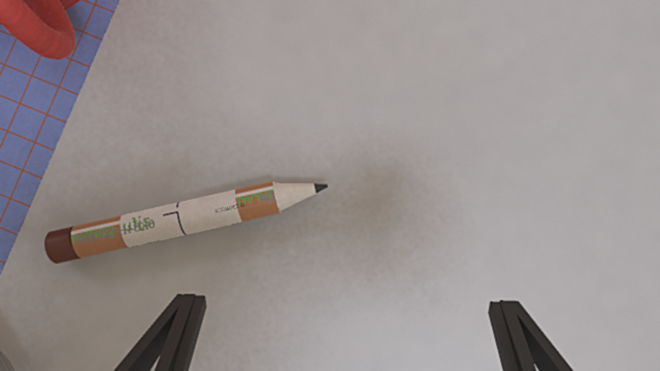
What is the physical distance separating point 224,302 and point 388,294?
66 mm

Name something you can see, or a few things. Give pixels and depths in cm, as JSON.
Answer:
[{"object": "marker", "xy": [174, 220], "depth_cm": 25.2}]

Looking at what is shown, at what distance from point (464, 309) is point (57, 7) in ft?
0.646

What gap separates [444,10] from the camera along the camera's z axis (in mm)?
268

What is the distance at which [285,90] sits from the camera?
10.53 inches

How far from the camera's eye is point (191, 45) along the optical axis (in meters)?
0.270

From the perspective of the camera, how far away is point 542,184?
0.262 metres

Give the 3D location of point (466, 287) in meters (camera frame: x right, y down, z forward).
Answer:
(0.055, 0.041, 0.260)

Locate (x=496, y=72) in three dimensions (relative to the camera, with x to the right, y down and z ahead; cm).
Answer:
(6.8, -4.6, 26.6)

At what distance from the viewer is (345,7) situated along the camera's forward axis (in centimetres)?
26.9

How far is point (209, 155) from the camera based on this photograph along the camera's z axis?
0.874 ft

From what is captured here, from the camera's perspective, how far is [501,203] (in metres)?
0.262

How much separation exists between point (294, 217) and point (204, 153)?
0.150 feet

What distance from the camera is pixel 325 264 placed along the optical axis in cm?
26.2

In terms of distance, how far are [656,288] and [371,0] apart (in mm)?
164
